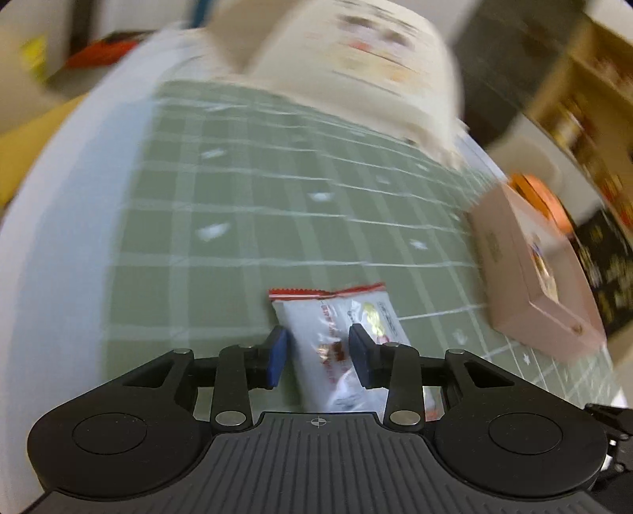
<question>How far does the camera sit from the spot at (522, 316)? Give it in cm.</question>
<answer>roughly 23.1 centimeters</answer>
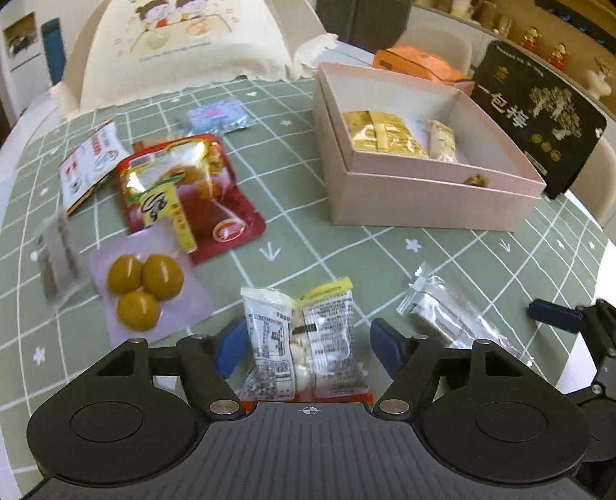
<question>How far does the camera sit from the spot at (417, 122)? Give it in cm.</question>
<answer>roughly 33.8 centimeters</answer>
